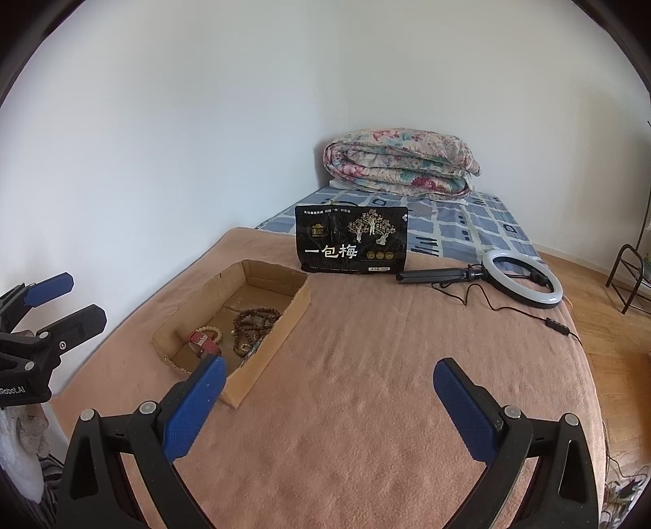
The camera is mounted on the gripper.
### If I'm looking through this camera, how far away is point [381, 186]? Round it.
It's 112 cm away.

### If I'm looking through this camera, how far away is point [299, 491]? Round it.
It's 20 cm away.

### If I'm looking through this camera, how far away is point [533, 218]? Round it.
It's 122 cm away.

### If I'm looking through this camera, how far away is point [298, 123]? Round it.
It's 92 cm away.

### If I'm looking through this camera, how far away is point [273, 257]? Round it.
It's 62 cm away.

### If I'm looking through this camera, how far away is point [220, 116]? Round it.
It's 56 cm away.

